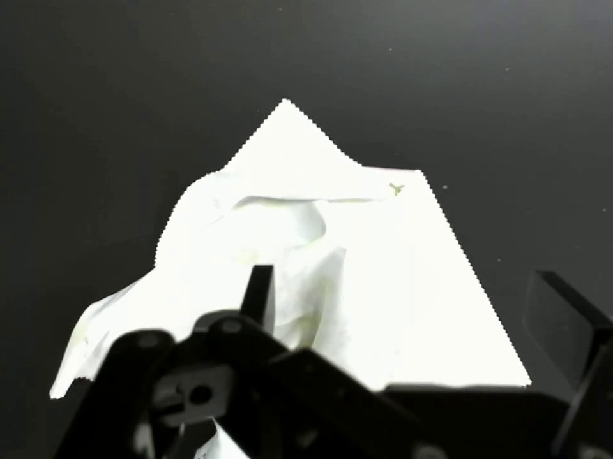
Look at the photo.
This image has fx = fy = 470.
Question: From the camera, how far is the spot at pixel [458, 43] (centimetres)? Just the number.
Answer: 26.6

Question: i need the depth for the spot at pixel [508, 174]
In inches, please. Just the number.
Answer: 11.1

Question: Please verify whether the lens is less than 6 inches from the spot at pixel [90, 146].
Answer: nope

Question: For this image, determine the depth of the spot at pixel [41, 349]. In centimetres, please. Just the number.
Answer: 31.0

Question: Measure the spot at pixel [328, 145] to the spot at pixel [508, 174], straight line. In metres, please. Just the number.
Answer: 0.111

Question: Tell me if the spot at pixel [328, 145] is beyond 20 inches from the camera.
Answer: nope

